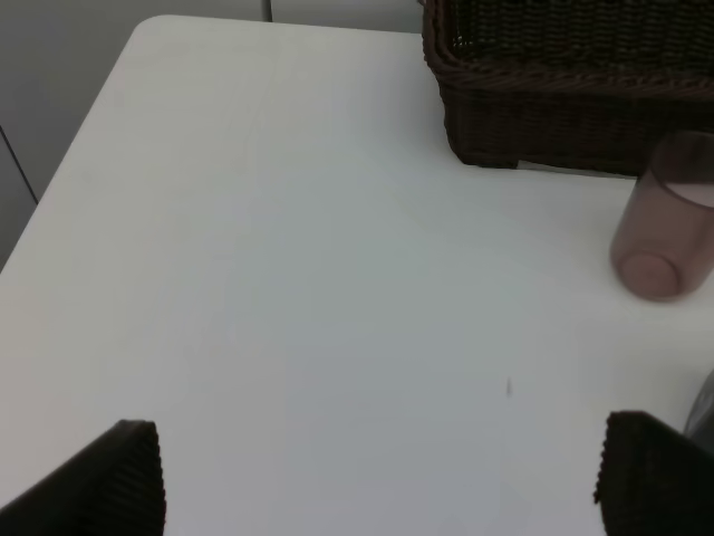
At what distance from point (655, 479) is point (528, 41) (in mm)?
565

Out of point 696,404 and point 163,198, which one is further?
point 163,198

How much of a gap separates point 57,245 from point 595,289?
0.373 m

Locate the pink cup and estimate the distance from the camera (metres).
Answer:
(666, 223), 0.405 metres

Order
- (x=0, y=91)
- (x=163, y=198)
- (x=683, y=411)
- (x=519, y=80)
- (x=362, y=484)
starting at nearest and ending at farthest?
1. (x=362, y=484)
2. (x=683, y=411)
3. (x=519, y=80)
4. (x=163, y=198)
5. (x=0, y=91)

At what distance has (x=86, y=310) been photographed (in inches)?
17.42

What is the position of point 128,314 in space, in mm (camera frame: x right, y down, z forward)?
(-152, 27, 442)

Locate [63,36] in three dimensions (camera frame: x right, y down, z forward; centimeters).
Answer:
(-30.3, -23.9, 69.1)

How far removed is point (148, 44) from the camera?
625 millimetres

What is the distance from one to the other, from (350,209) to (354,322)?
102mm

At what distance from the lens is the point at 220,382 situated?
413 mm

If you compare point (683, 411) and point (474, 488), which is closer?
point (474, 488)

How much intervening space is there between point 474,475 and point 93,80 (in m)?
0.589

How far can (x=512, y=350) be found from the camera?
433 millimetres

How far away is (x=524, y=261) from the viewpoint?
48.0 centimetres

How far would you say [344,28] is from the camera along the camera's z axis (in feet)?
2.247

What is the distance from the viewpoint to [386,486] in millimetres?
376

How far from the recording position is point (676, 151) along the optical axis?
16.57 inches
